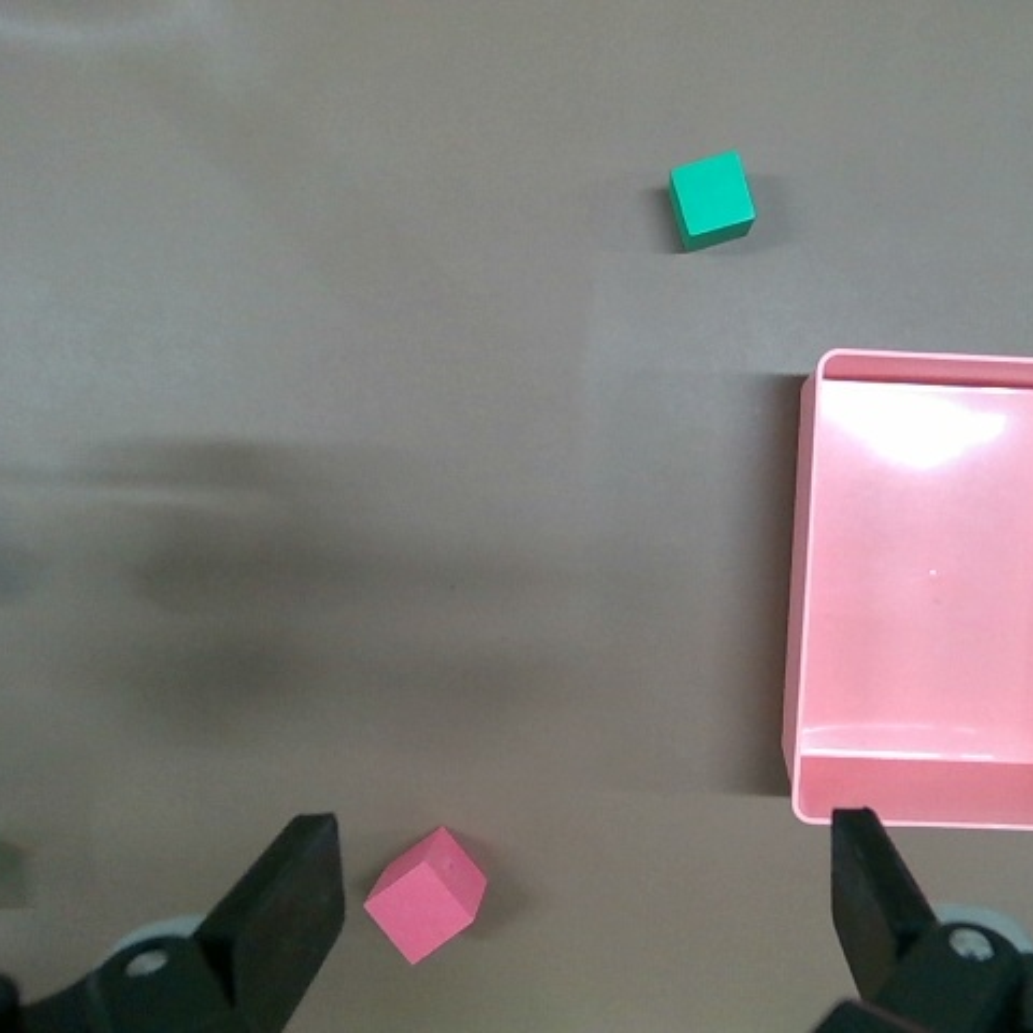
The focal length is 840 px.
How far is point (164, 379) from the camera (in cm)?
63.8
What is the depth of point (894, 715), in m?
0.663
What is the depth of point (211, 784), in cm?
66.9
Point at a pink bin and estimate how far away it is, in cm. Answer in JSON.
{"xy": [984, 500], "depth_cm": 64.6}
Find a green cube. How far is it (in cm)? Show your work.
Location: (711, 194)
Edge pixels: (699, 159), (722, 240)
Span in the image = √((722 − 699)² + (240 − 159)²) = 84 px
Real span ≈ 5.6 cm
Depth = focal length × real span ÷ span in the image = 840 × 5.6 ÷ 84 = 56.0 cm
